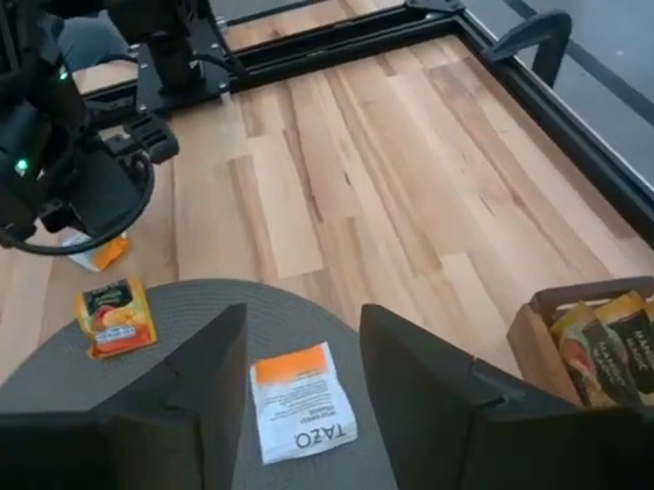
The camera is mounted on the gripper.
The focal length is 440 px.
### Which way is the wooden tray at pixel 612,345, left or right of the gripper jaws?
right

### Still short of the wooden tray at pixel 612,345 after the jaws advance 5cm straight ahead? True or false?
True.

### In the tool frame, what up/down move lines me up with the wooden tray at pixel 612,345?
Down 8.7cm.

